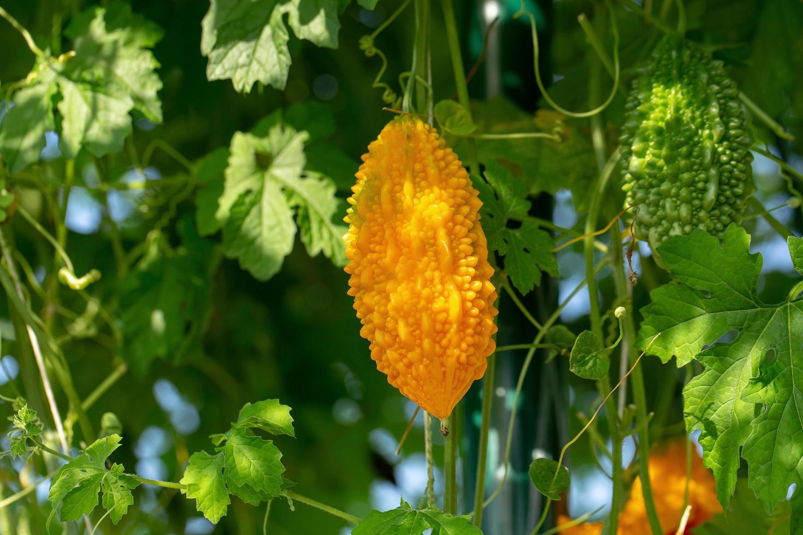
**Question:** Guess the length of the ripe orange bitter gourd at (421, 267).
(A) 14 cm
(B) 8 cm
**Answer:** A

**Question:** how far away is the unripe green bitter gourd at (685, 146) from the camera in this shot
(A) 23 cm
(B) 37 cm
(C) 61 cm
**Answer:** C

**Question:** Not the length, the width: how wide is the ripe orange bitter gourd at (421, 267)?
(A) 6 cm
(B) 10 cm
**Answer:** A

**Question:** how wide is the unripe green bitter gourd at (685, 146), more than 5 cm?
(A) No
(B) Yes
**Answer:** B

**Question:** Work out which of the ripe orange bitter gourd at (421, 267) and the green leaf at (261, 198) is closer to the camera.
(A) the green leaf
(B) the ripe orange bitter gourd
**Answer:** B

